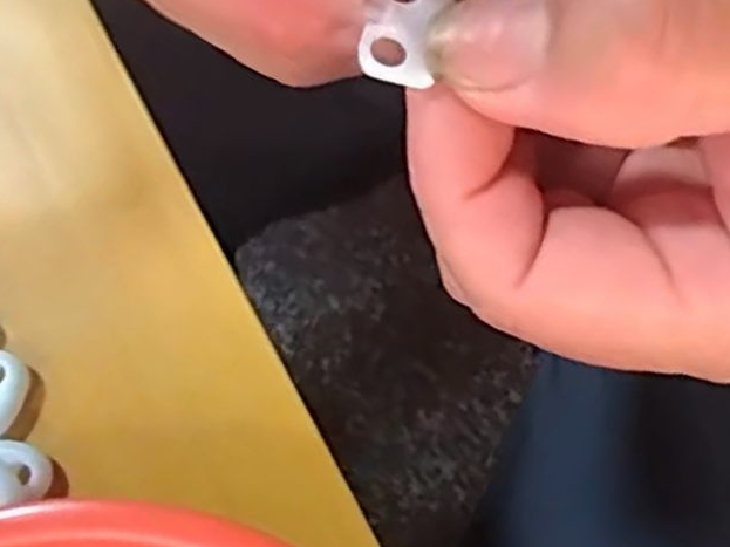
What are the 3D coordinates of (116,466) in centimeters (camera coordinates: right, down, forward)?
(-6.0, 4.7, 22.7)

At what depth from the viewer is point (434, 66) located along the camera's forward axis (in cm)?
12.8

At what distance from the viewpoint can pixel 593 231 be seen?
0.129m

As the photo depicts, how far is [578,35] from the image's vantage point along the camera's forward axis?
118 mm

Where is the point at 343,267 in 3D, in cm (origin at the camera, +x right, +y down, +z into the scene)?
(-1.6, -0.5, 79.5)

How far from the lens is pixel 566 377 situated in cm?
34.8

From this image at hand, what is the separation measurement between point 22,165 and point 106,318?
0.049 metres

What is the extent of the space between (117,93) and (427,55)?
0.483ft

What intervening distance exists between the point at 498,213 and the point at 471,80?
19mm

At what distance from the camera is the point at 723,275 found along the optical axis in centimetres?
12.4

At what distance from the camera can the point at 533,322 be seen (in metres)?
0.130

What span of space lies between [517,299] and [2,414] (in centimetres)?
14.9

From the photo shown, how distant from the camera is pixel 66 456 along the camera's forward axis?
0.744 ft

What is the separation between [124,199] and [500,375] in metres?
0.552

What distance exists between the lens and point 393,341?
774mm

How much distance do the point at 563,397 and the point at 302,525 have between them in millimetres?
155

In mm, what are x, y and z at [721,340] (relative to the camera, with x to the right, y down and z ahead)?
(50, 9, 125)

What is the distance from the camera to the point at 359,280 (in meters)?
0.792
